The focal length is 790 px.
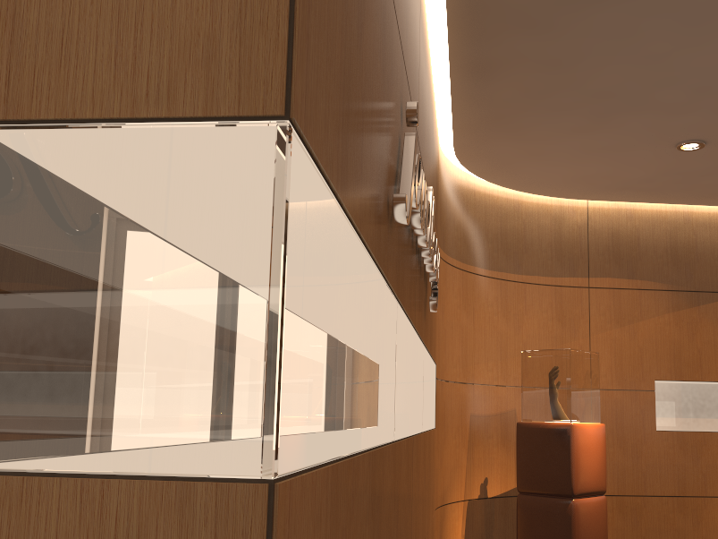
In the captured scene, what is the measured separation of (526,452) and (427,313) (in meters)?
1.95

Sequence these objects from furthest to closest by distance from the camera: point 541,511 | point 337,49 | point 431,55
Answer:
point 541,511 → point 431,55 → point 337,49

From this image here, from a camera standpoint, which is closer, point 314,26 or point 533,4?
point 314,26

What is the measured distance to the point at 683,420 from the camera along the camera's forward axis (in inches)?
248

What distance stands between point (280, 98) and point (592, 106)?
399 centimetres

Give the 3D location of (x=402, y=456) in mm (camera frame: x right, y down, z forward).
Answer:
(137, 582, 2457)

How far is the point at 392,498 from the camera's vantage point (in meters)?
2.11

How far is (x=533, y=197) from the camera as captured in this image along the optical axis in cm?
649

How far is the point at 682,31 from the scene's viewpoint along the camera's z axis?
12.0 feet

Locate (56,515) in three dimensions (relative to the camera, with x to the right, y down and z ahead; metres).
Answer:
(-0.33, 0.27, 0.86)

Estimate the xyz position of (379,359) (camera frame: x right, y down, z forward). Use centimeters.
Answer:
(5, 21, 185)

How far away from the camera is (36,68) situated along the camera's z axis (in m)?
0.96

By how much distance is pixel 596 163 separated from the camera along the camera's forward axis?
556 centimetres

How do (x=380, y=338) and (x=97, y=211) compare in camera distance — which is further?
(x=380, y=338)

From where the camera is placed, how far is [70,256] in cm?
92

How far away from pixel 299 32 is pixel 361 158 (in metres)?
0.55

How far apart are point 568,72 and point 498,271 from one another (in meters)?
2.30

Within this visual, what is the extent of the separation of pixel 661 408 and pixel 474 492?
5.89 ft

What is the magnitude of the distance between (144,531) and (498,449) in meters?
5.37

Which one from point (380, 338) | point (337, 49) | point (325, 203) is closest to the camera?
point (325, 203)

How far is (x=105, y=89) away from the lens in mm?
948

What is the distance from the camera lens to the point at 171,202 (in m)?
0.92

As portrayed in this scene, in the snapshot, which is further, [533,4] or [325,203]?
[533,4]
